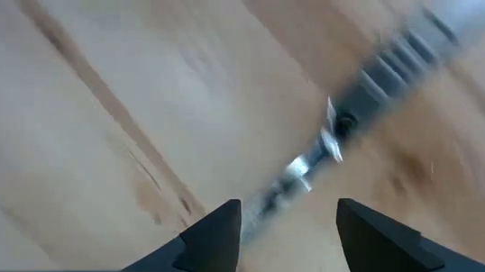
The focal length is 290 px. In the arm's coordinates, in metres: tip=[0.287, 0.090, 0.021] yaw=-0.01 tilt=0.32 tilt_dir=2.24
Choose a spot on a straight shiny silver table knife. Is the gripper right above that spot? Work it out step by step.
Straight shiny silver table knife: pixel (446, 25)
Where the gripper would land: (302, 193)
Offset right in the picture: about 0.061 m
Offset up in the picture: about 0.076 m
Picture right, in the arm's axes = (cos(yaw), sin(yaw)) = (cos(-0.01), sin(-0.01)) = (1.000, -0.010)
Picture up, in the arm's axes = (-sin(yaw), cos(yaw)) = (0.010, 1.000)
Move = offset right * picture right + offset up * picture up = 0.061 * (1.000, -0.010) + 0.076 * (0.010, 1.000) = (0.062, 0.075) m
Target = tip + move = (0.287, 0.090) + (0.062, 0.075) = (0.349, 0.165) m
Distance to move = sqrt(0.062^2 + 0.075^2) = 0.097 m
Lined up (within 0.02 m)? 0.097 >= 0.02, so no
